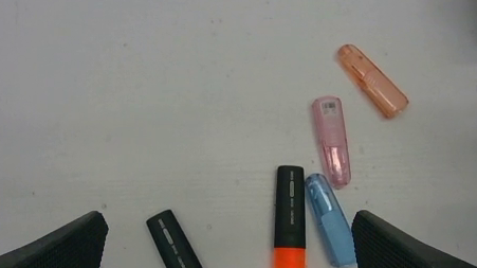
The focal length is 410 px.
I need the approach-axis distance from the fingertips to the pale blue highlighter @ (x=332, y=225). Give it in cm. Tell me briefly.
It's 12.6 centimeters.

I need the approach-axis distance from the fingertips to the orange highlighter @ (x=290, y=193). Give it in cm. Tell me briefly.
It's 14.8 centimeters.

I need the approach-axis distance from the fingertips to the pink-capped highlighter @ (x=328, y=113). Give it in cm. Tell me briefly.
It's 21.3 centimeters.

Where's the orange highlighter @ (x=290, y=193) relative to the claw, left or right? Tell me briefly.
Right.

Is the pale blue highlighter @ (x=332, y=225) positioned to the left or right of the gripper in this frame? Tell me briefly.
I'd say right.

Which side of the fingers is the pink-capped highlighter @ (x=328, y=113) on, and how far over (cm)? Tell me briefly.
About 8.5 centimeters to the right, I think.

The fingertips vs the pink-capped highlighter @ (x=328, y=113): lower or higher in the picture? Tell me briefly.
In the picture, the fingertips appear lower than the pink-capped highlighter @ (x=328, y=113).

